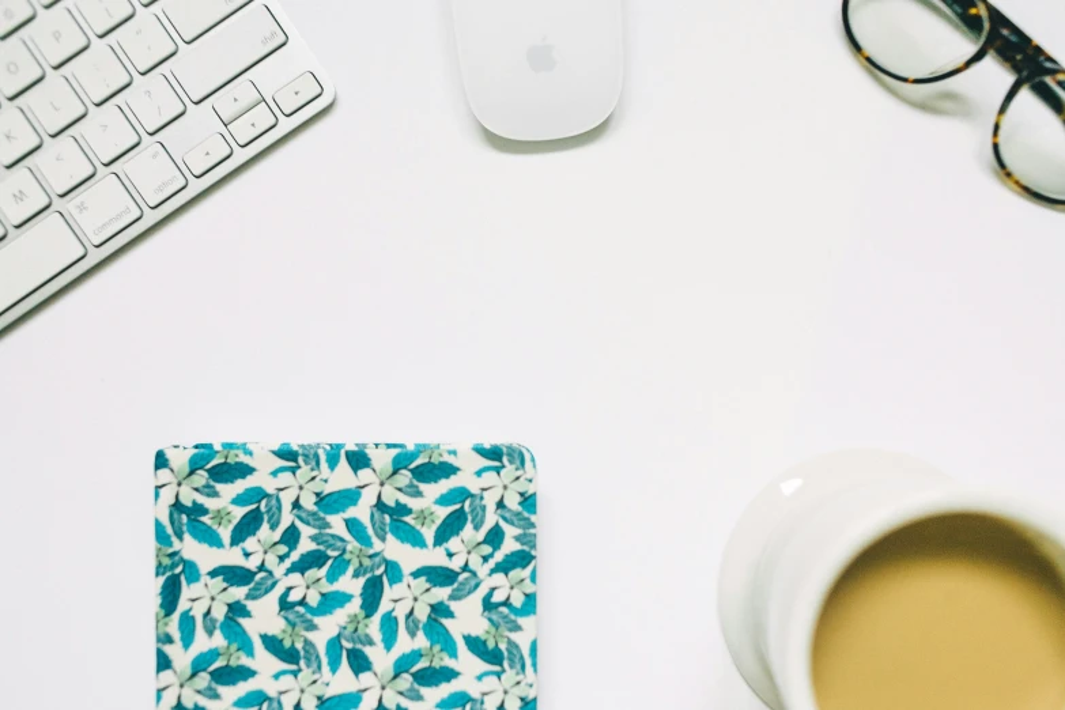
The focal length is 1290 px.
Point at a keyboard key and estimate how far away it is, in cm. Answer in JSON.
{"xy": [105, 210], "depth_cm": 43.7}
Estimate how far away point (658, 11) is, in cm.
44.8
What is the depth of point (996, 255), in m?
0.450
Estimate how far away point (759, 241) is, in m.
0.448
